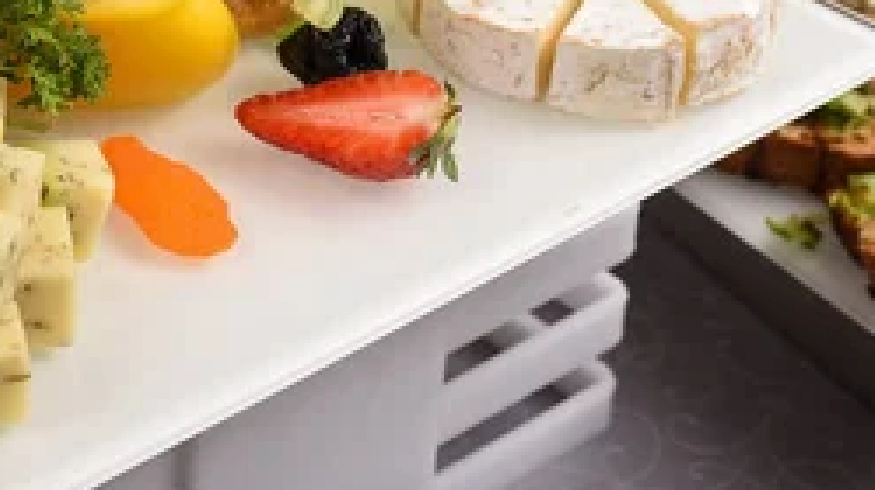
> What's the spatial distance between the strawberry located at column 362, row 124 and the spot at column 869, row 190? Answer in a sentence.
Taking depth into account, the strawberry located at column 362, row 124 and the spot at column 869, row 190 are 18.8 cm apart.
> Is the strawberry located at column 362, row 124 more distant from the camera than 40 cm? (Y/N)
Y
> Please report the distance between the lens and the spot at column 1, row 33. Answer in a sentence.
The camera is separated from the spot at column 1, row 33 by 65.7 cm.
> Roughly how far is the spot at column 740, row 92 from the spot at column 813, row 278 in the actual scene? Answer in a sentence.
The vector from the spot at column 740, row 92 to the spot at column 813, row 278 has a length of 10.5 cm.
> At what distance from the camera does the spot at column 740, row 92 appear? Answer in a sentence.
The camera depth at the spot at column 740, row 92 is 70.2 cm.
